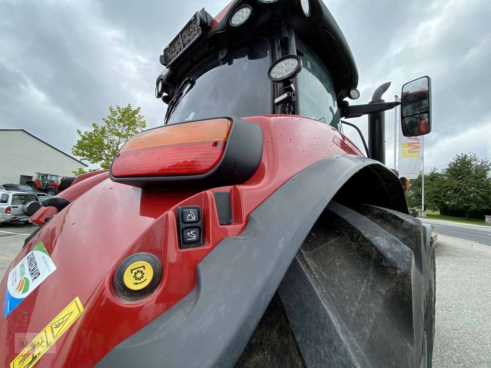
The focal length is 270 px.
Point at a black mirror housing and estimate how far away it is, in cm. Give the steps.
Pixel: (416, 107)
Opposite edges: (414, 135), (419, 78)
Apparent size = √((419 - 414)² + (135 - 78)²) = 57 px
Actual size ≈ 33.2 cm
Depth = focal length × actual size / apparent size = 270 × 33.2 / 57 = 157.3 cm
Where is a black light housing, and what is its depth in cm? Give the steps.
Pixel: (284, 68)
Opposite edges: (268, 77), (301, 59)
Apparent size = √((301 - 268)² + (77 - 59)²) = 38 px
Actual size ≈ 12.5 cm
Depth = focal length × actual size / apparent size = 270 × 12.5 / 38 = 88.8 cm
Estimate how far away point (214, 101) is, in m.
1.195
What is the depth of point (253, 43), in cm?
117.2
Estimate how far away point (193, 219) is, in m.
0.550
